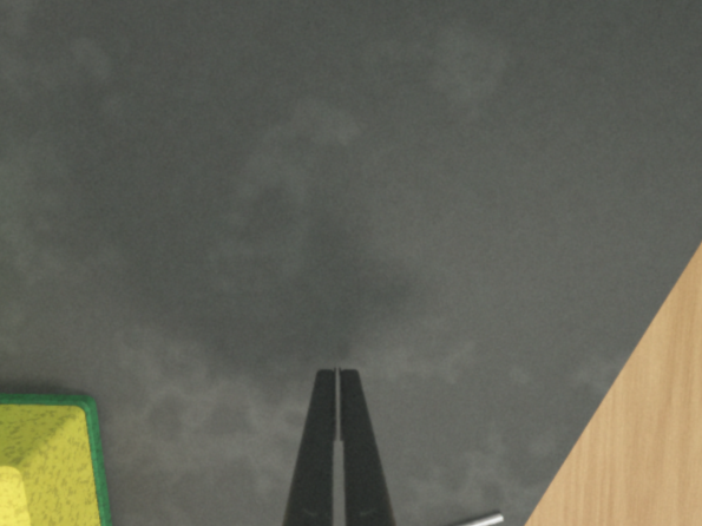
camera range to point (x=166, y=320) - 149 mm
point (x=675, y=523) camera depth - 173 mm
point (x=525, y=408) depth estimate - 159 mm
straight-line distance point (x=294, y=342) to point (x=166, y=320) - 45 mm
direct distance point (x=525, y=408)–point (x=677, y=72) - 120 mm
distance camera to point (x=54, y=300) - 147 mm
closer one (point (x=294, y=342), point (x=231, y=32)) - point (x=231, y=32)
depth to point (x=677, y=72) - 133 mm
